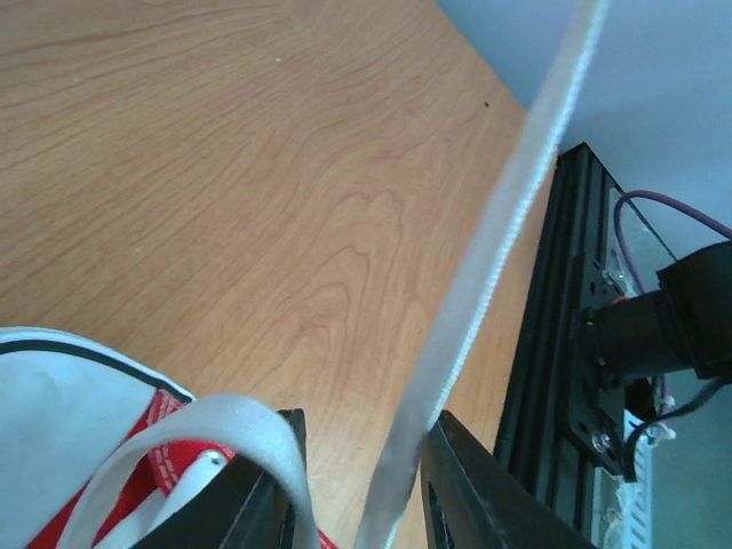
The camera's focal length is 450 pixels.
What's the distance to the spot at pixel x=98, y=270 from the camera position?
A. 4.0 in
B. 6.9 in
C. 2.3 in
B.
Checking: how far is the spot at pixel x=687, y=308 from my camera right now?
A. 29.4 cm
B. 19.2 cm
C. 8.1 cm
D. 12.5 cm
A.
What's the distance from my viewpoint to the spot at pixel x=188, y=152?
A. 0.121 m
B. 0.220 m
B.
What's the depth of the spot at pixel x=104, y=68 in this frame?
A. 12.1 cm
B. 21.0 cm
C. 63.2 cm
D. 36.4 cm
B.
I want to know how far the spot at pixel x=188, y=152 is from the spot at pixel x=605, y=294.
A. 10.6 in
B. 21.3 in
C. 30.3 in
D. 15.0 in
D.
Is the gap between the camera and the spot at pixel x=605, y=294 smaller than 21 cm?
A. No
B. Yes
A.
